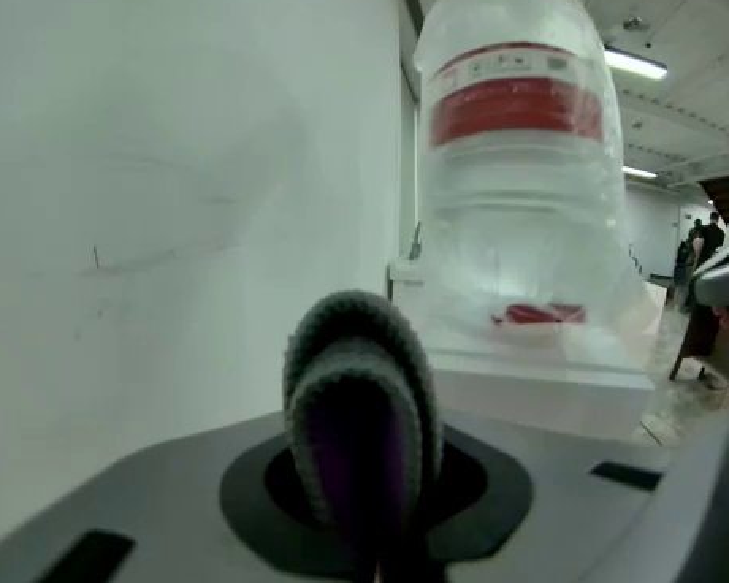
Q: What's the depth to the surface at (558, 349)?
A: Around 208 millimetres
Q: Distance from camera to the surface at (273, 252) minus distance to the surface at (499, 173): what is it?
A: Around 196 millimetres
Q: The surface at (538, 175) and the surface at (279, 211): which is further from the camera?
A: The surface at (279, 211)
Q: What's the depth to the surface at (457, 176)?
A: Around 222 millimetres
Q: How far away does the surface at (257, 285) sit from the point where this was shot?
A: Around 361 millimetres
